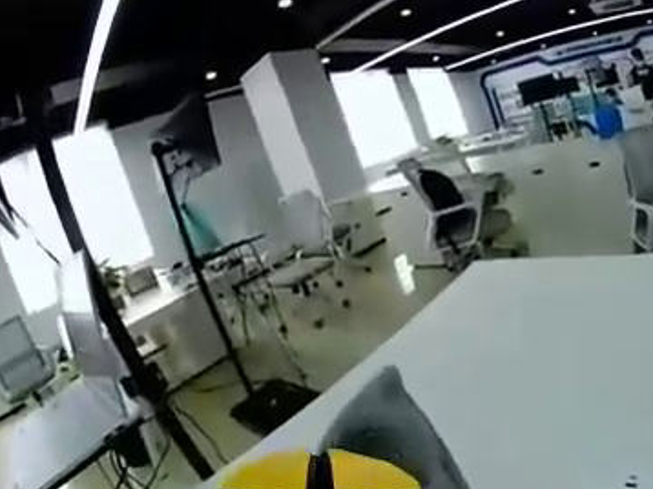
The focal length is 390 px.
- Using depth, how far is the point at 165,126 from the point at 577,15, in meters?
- 6.40 meters
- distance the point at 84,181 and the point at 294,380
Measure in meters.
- 3.66 meters
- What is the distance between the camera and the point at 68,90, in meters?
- 3.07 meters
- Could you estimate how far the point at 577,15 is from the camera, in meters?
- 4.45 meters
